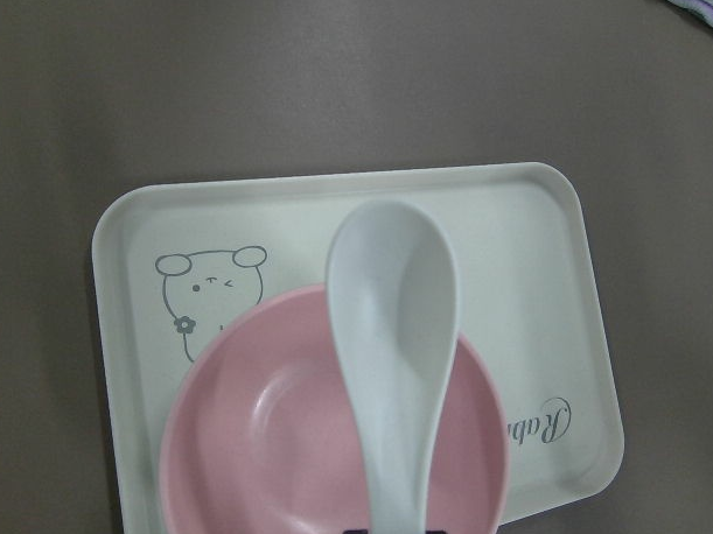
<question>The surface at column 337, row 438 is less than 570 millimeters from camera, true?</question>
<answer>Yes.</answer>
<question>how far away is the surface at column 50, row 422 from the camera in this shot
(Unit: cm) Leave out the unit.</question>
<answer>26.9</answer>
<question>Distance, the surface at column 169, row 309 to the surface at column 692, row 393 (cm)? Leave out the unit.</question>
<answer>37.1</answer>
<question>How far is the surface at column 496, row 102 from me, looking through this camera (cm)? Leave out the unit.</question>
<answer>37.9</answer>
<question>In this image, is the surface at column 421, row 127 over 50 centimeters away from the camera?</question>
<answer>No.</answer>
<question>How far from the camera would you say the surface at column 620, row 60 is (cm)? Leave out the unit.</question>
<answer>42.1</answer>
